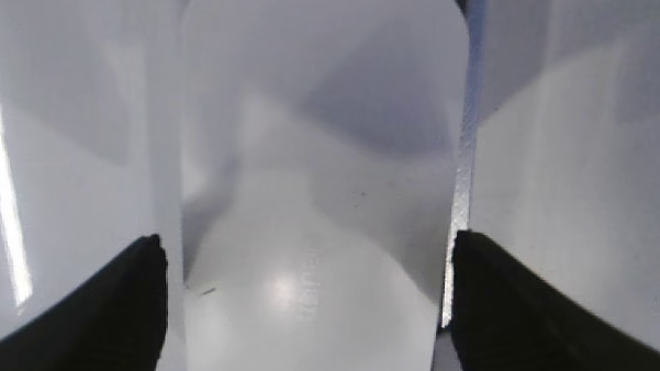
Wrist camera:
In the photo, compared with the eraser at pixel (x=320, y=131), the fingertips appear lower.
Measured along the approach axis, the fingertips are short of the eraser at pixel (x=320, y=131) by 0.016 m.
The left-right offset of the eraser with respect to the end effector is 0.004 m right.
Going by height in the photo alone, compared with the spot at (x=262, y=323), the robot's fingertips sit higher.
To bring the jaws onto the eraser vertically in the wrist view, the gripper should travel 0.027 m up.
